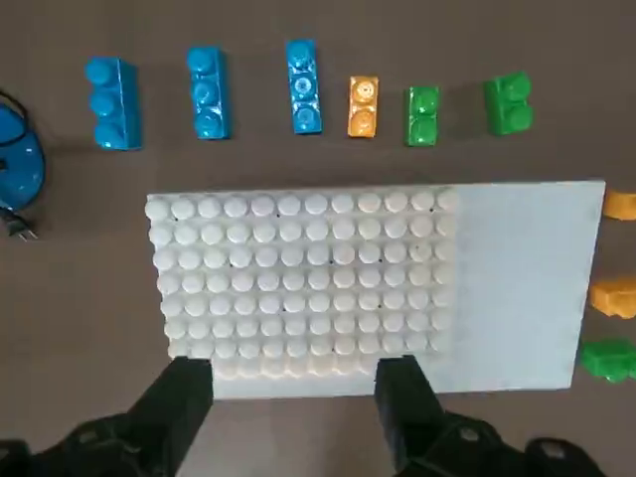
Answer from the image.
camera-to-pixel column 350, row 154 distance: 47.2 centimeters
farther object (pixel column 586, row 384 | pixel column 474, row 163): pixel column 586, row 384
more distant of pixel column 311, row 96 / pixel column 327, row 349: pixel column 327, row 349
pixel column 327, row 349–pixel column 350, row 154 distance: 25.1 centimeters
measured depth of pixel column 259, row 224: 46.2 centimeters
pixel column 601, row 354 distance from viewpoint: 52.3 centimeters
